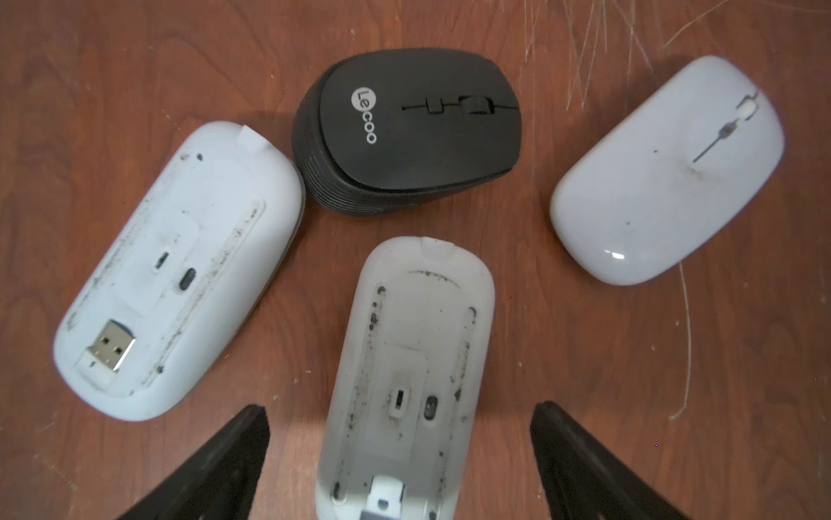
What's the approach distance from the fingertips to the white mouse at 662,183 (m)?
0.060 m.

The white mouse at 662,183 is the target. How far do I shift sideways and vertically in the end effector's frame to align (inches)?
It's 4.3 in to the right and 2.3 in up.

